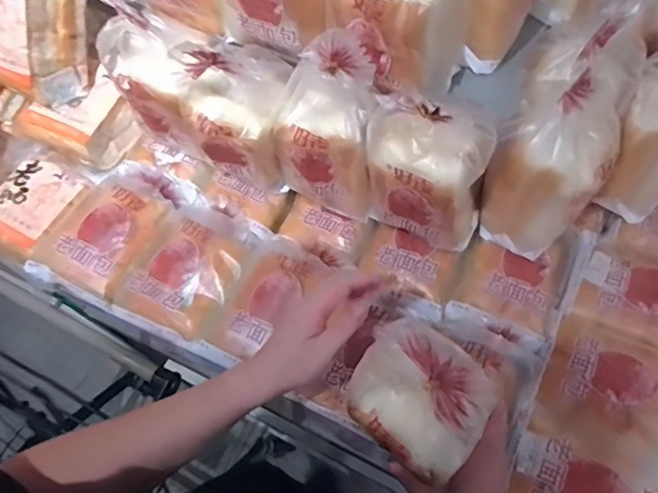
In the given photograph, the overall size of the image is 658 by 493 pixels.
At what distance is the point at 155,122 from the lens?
0.749 meters

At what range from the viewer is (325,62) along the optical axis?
1.887ft

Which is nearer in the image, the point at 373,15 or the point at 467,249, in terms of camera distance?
the point at 373,15

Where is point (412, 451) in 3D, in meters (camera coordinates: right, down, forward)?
(0.075, 0.184, 0.449)

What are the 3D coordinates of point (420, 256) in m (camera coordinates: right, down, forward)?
(0.130, 0.014, 0.710)

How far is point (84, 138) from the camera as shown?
78.8 cm

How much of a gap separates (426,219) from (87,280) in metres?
0.472

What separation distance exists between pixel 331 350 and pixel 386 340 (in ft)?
0.177

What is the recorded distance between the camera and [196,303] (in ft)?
2.357

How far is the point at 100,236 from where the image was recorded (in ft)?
2.435

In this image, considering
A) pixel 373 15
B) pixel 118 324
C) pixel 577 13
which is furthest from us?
pixel 118 324

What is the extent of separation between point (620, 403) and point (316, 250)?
1.430 feet

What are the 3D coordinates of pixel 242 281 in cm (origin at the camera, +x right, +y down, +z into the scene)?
(-11.9, 4.8, 71.8)

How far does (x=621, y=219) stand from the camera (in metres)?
0.721

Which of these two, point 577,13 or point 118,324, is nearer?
point 577,13

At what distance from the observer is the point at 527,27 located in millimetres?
715

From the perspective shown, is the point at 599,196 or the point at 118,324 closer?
the point at 599,196

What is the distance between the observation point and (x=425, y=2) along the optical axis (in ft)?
1.747

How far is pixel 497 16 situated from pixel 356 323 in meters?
0.434

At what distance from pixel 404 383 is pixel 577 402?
30.1cm

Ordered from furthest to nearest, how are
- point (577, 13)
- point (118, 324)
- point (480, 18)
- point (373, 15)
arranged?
1. point (118, 324)
2. point (577, 13)
3. point (480, 18)
4. point (373, 15)

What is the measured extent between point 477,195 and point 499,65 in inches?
7.13

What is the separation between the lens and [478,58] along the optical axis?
66.6cm
